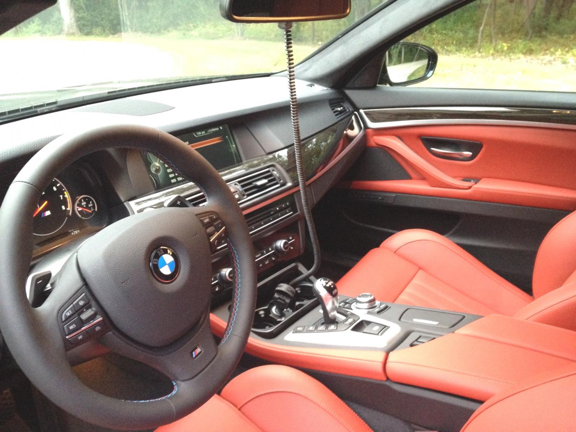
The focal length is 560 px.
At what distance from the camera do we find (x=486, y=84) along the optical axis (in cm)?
244

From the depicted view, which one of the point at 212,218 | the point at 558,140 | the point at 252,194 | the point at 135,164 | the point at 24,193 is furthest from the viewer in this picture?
the point at 558,140

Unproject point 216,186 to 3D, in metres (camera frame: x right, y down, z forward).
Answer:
(-0.15, -0.06, 1.19)

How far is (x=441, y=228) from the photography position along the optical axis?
2.62m

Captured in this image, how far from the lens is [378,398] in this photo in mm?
1319

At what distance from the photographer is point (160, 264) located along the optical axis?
3.29 ft

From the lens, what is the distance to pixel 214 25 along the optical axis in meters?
2.18

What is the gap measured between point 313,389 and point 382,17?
167 cm

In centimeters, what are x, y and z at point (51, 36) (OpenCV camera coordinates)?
(-67, -51, 159)

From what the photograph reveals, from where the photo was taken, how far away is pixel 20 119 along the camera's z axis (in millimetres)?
1572

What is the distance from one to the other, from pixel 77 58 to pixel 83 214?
0.62m

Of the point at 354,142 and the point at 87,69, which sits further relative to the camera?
the point at 354,142

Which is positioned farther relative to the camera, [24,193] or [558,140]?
[558,140]

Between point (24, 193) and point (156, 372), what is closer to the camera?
point (24, 193)

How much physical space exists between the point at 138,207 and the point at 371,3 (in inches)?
58.4

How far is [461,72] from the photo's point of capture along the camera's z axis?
8.06ft

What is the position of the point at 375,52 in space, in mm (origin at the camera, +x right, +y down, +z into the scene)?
(386, -721, 2477)

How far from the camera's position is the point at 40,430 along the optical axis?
1697 millimetres

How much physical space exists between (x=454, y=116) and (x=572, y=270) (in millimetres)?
1040

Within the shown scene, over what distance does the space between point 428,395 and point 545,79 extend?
1634 millimetres

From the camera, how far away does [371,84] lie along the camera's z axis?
2.72 metres

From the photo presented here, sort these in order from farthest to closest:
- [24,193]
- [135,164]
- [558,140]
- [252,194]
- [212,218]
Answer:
1. [558,140]
2. [252,194]
3. [135,164]
4. [212,218]
5. [24,193]

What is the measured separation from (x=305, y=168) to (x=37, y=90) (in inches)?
39.3
